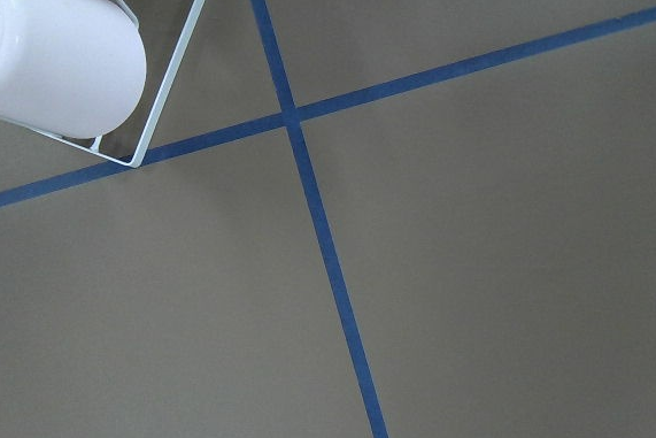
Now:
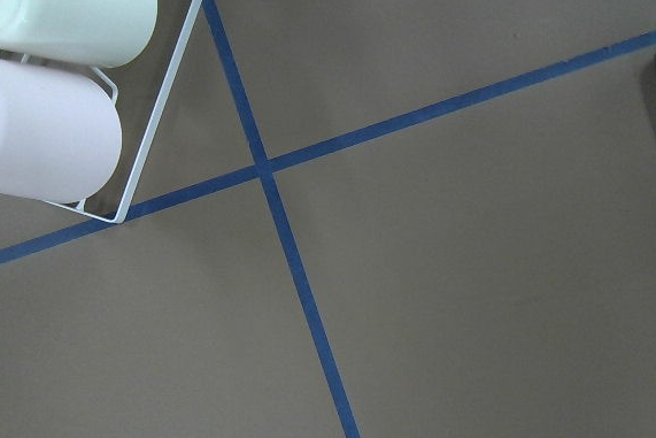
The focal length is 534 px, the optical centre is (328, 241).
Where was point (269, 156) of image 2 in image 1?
[297, 104]
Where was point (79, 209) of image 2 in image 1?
[94, 150]
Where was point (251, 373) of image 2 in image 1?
[267, 330]
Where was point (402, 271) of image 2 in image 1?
[431, 233]
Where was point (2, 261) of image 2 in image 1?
[11, 201]
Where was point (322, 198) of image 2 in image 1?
[350, 151]
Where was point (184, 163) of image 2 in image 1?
[206, 107]
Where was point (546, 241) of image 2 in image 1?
[584, 210]
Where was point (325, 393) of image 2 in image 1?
[343, 355]
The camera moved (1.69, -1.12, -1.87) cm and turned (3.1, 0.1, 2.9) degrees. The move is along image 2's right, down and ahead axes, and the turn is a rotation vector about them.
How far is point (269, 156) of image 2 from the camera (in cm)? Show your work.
Same point in image 1: (297, 104)
Lens distortion: small
Without the rotation = (297, 104) rotated by (-3.1, -0.1, -2.9) degrees = (290, 136)
Disparity in x = 290 - 269 = 21 px
Pixels from centre = 290 - 328 = -38 px
Depth = (focal length · move right - pixels from centre · move ahead) / disparity = (534 · 1.69 - (-38) · (-1.87)) / 21 = (902.46 - 71.06) / 21 = 831.4 / 21 = 39.6 cm
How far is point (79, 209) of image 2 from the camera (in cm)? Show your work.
Same point in image 1: (94, 150)
Lens distortion: small
Without the rotation = (94, 150) rotated by (-3.1, -0.1, -2.9) degrees = (91, 191)
Disparity in y = 191 - 209 = -18 px
Pixels from centre = 191 - 241 = -50 px
Depth = (focal length · move down - pixels from centre · move ahead) / disparity = (534 · (-1.12) - (-50) · (-1.87)) / (-18) = (-598.08 - 93.5) / (-18) = -691.58 / (-18) = 38.4 cm
